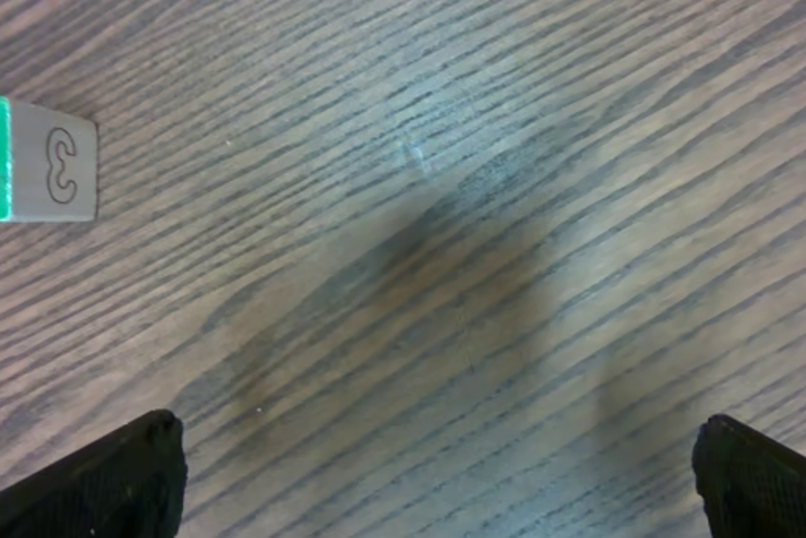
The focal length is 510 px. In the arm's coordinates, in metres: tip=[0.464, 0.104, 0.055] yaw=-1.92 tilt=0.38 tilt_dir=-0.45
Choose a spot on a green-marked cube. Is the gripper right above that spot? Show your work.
Green-marked cube: at (22, 158)
Spot straight below the gripper: (444, 357)
Error right in the image ~ -0.104 m
Error up in the image ~ 0.056 m
Image right, in the arm's axes = (cos(yaw), sin(yaw)) = (cos(-1.92), sin(-1.92)) = (-0.342, -0.940)
Image up, in the arm's axes = (-sin(yaw), cos(yaw)) = (0.940, -0.342)
Move = error right * image right + error up * image up = -0.104 * (-0.342, -0.940) + 0.056 * (0.940, -0.342) = (0.088, 0.079) m
New position = tip + move = (0.464, 0.104) + (0.088, 0.079) = (0.552, 0.183) m
Length of the move = sqrt(0.088**2 + 0.079**2) = 0.118 m
Lined up (within 0.02 m)? 0.118 >= 0.02, so no
